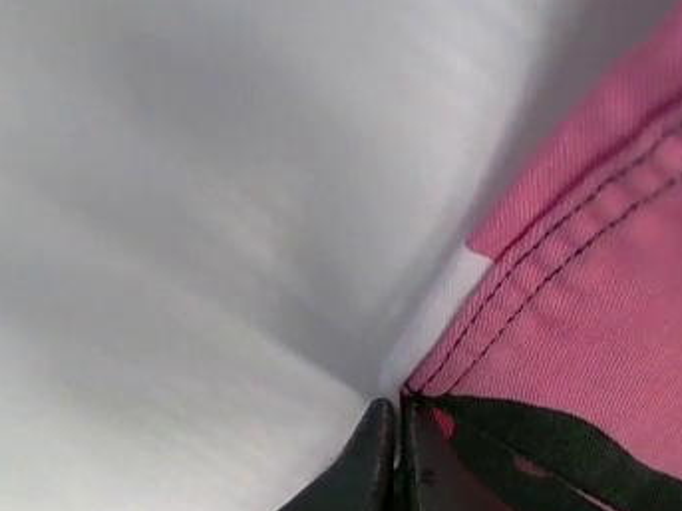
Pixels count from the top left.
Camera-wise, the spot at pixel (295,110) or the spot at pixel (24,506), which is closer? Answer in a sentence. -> Between the spot at pixel (295,110) and the spot at pixel (24,506), the one more in the foreground is the spot at pixel (295,110).
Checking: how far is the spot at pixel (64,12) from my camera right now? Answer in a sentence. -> Looking through the camera, the spot at pixel (64,12) is about 122 mm away.
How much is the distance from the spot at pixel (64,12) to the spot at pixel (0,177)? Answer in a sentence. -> Between the spot at pixel (64,12) and the spot at pixel (0,177), the distance is 31 mm.
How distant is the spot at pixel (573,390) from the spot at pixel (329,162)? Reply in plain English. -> Straight-line distance, the spot at pixel (329,162) to the spot at pixel (573,390): 60 mm.
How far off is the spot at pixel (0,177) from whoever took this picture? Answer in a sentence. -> The range from the camera to the spot at pixel (0,177) is 136 mm.
